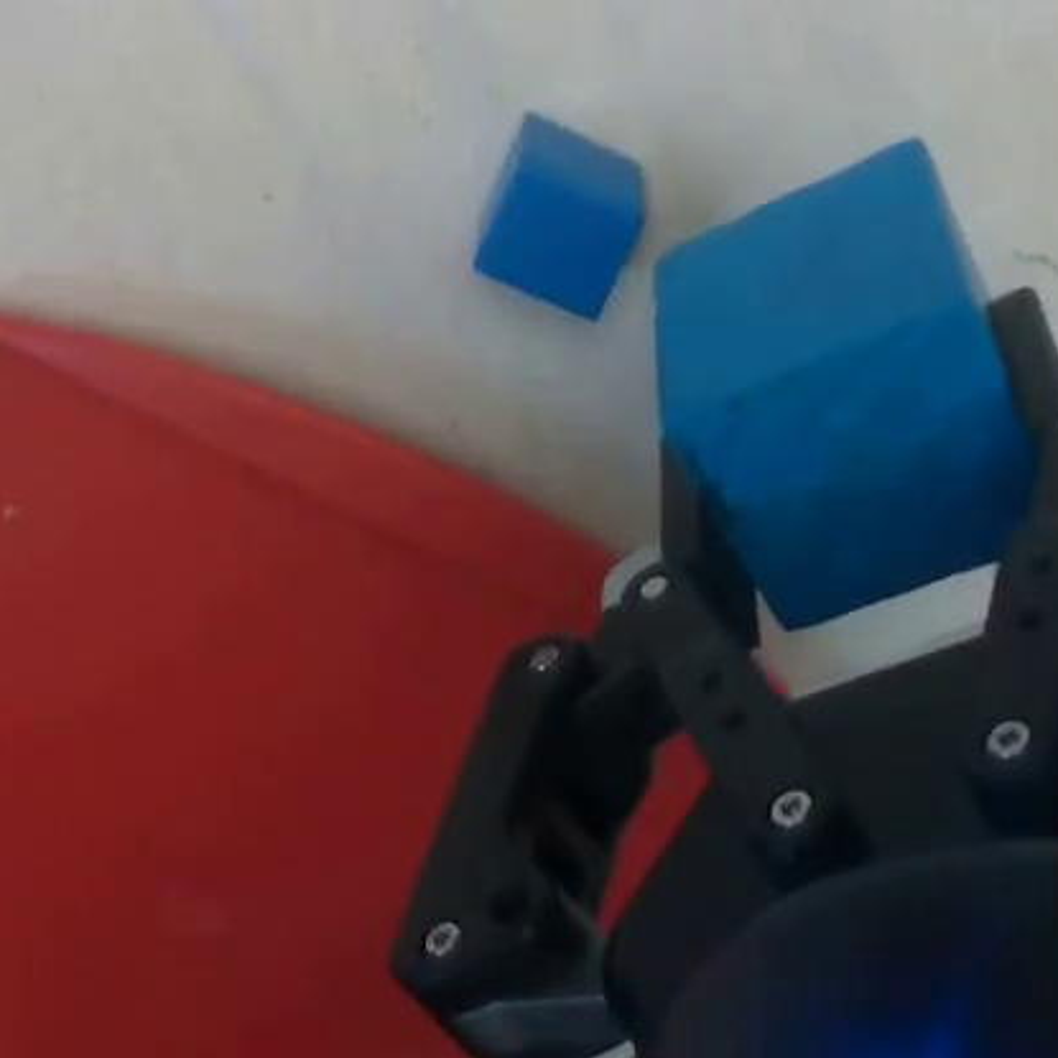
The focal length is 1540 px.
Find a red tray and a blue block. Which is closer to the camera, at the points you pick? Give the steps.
Red tray: pixel (172, 630), depth ~ 42.3 cm
Blue block: pixel (562, 228), depth ~ 32.9 cm
Comparison: 32.9 < 42.3
Answer: blue block
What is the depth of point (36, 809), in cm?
46.0
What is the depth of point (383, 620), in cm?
42.2
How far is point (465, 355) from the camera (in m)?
0.38
